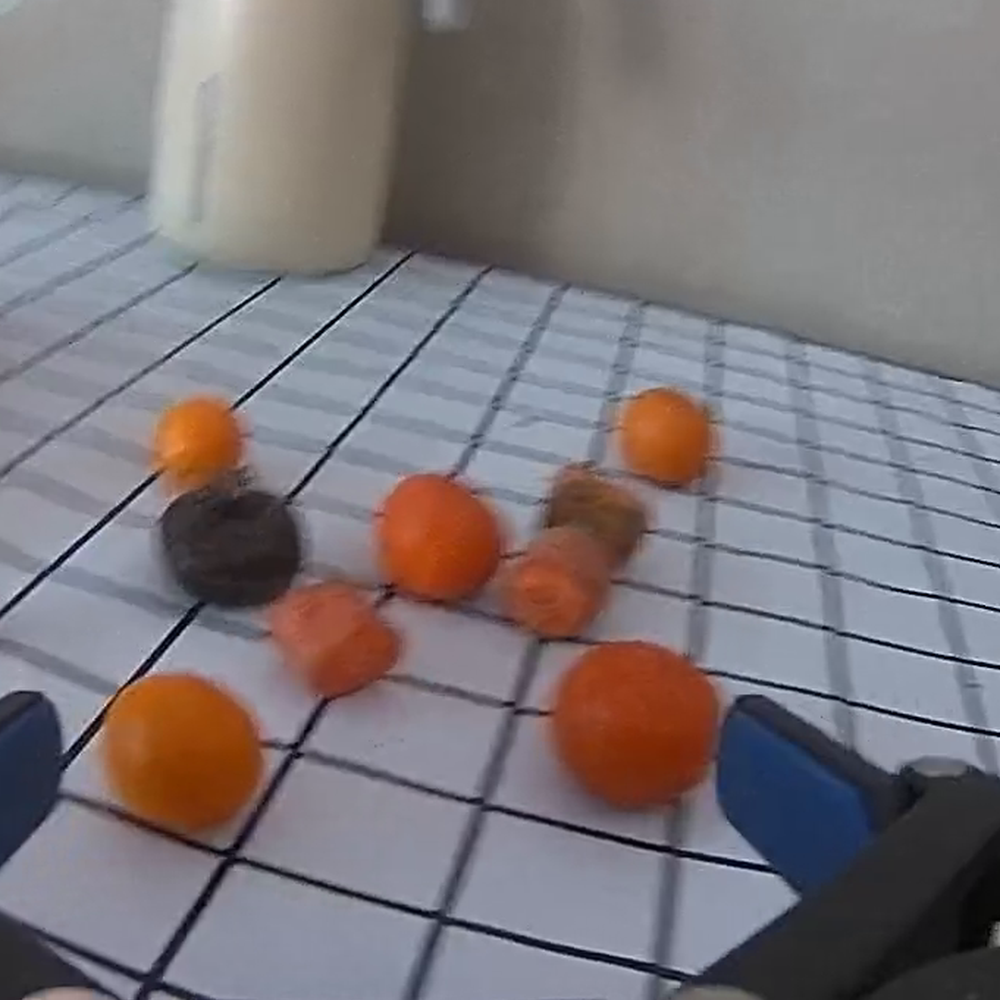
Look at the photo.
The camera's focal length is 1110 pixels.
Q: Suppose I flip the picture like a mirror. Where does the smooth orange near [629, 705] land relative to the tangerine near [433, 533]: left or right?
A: left
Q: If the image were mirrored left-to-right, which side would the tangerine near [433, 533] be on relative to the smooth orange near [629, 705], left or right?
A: right
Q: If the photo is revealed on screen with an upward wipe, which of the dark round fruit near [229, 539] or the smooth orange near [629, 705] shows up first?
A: the smooth orange
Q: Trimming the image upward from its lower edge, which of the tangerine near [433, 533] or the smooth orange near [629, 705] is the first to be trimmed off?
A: the smooth orange
